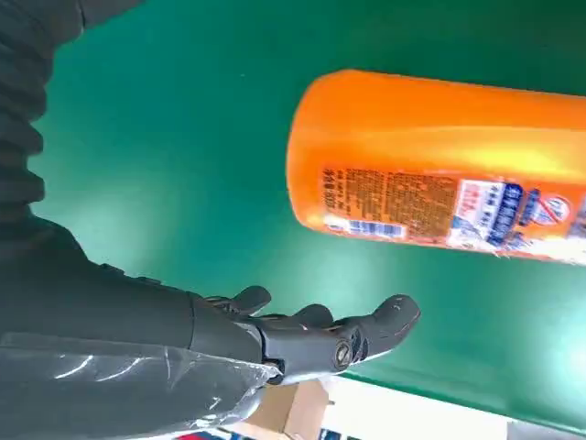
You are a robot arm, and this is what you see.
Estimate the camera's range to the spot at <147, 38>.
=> 24.2 cm.
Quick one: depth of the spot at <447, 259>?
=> 30.5 cm.
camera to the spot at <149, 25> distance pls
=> 23.4 cm.
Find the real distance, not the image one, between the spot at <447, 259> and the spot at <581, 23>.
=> 18.7 cm.
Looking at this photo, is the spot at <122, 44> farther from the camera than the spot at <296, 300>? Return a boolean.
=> False
